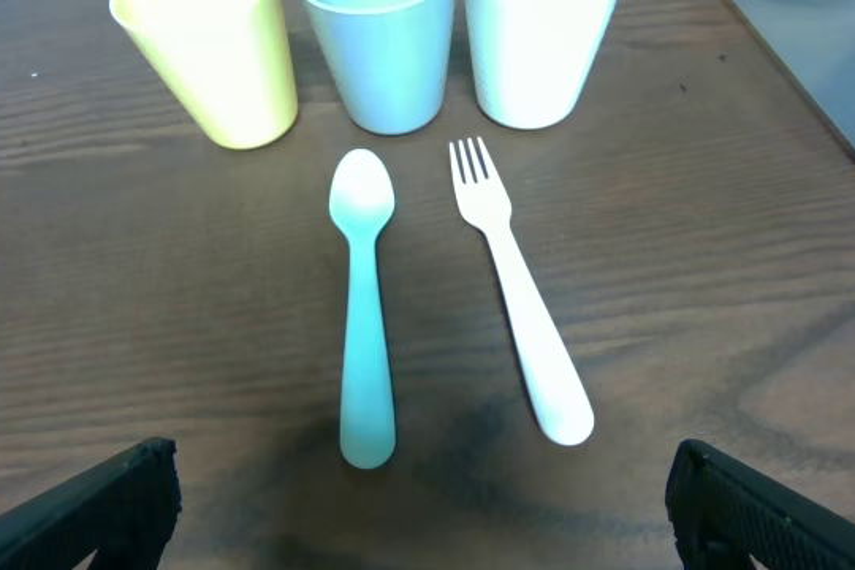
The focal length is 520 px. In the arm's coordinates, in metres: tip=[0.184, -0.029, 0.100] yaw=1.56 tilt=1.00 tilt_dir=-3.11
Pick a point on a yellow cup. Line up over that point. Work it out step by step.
Yellow cup: pixel (212, 41)
Going straight down, the gripper lands at: (432, 531)
Gap right in the picture: about -0.093 m
Gap up in the picture: about 0.190 m
Picture right, in the arm's axes = (cos(yaw), sin(yaw)) = (cos(1.56), sin(1.56)) = (0.011, 1.000)
Picture up, in the arm's axes = (-sin(yaw), cos(yaw)) = (-1.000, 0.011)
Move = gap right * picture right + gap up * picture up = -0.093 * (0.011, 1.000) + 0.190 * (-1.000, 0.011) = (-0.191, -0.091) m
Goal = tip + move = (0.184, -0.029) + (-0.191, -0.091) = (-0.007, -0.120) m
Length of the move = sqrt((-0.191)^2 + (-0.091)^2) = 0.212 m
Already lined up (within 0.02 m)? 0.212 >= 0.02, so no
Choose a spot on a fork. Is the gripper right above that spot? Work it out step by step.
Fork: pixel (561, 404)
Going straight down, the gripper lands at: (432, 531)
Gap right in the picture: about 0.053 m
Gap up in the picture: about 0.046 m
Picture right, in the arm's axes = (cos(yaw), sin(yaw)) = (cos(1.56), sin(1.56)) = (0.011, 1.000)
Picture up, in the arm's axes = (-sin(yaw), cos(yaw)) = (-1.000, 0.011)
Move = gap right * picture right + gap up * picture up = 0.053 * (0.011, 1.000) + 0.046 * (-1.000, 0.011) = (-0.045, 0.054) m
Goal = tip + move = (0.184, -0.029) + (-0.045, 0.054) = (0.139, 0.025) m
Length of the move = sqrt((-0.045)^2 + 0.054^2) = 0.070 m
Lined up (within 0.02 m)? 0.070 >= 0.02, so no
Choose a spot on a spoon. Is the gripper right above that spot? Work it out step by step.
Spoon: pixel (360, 205)
Going straight down, the gripper lands at: (432, 531)
Gap right in the picture: about -0.035 m
Gap up in the picture: about 0.150 m
Picture right, in the arm's axes = (cos(yaw), sin(yaw)) = (cos(1.56), sin(1.56)) = (0.011, 1.000)
Picture up, in the arm's axes = (-sin(yaw), cos(yaw)) = (-1.000, 0.011)
Move = gap right * picture right + gap up * picture up = -0.035 * (0.011, 1.000) + 0.150 * (-1.000, 0.011) = (-0.150, -0.033) m
Goal = tip + move = (0.184, -0.029) + (-0.150, -0.033) = (0.034, -0.062) m
Length of the move = sqrt((-0.150)^2 + (-0.033)^2) = 0.154 m
Lined up (within 0.02 m)? 0.154 >= 0.02, so no
